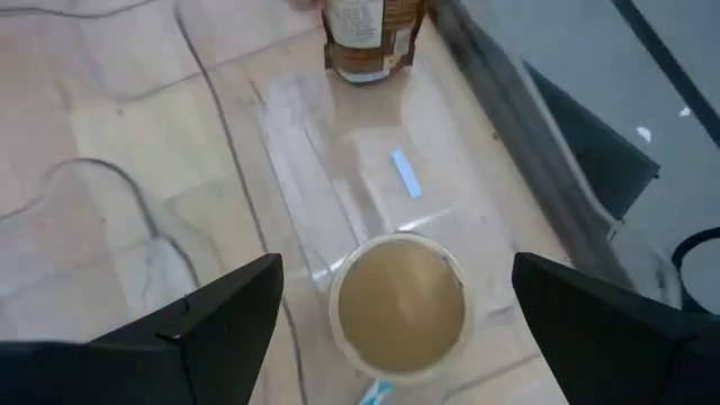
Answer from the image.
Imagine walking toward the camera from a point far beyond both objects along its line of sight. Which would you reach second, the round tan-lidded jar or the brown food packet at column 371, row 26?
the round tan-lidded jar
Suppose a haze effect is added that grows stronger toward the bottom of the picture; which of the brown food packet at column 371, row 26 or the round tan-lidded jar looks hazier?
the round tan-lidded jar
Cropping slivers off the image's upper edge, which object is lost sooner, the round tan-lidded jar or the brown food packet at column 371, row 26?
the brown food packet
